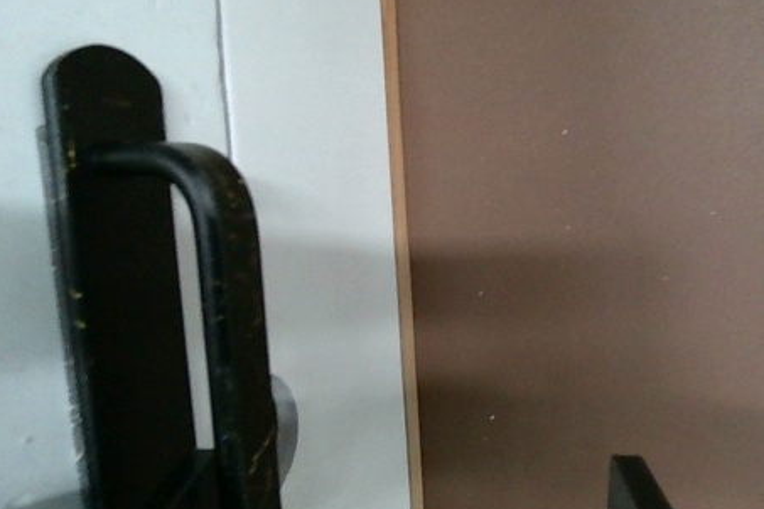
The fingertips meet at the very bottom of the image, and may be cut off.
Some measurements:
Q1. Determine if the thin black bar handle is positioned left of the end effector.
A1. Yes.

